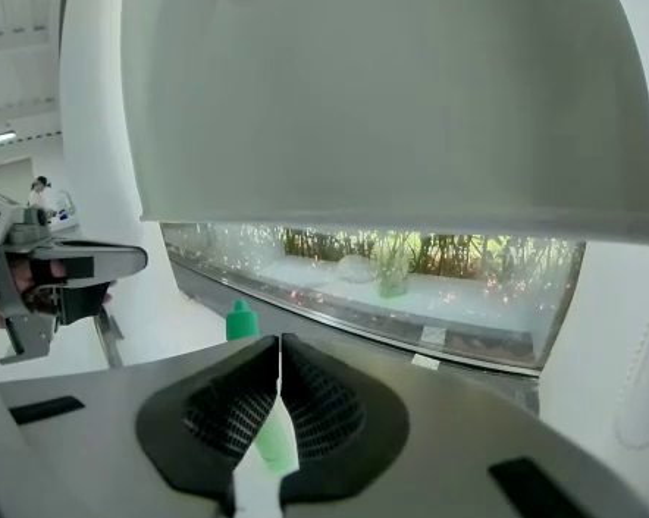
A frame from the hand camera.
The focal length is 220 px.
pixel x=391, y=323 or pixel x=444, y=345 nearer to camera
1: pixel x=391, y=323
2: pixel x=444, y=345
2

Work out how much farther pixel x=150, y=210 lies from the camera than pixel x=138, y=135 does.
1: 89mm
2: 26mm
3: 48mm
1

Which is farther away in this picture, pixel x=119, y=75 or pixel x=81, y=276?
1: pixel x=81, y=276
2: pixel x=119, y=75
2

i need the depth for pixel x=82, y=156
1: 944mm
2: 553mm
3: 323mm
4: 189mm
3

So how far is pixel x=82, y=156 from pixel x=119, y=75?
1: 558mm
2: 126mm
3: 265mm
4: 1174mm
3

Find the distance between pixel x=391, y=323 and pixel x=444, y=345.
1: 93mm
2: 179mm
1

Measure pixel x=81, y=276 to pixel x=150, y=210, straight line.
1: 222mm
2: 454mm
2

